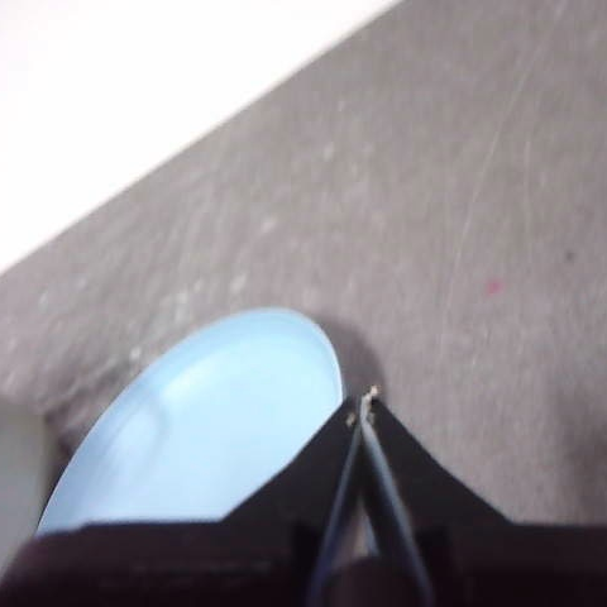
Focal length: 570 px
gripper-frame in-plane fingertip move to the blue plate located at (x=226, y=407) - left: 78 mm, down: 105 mm
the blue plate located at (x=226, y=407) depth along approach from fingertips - 171 mm
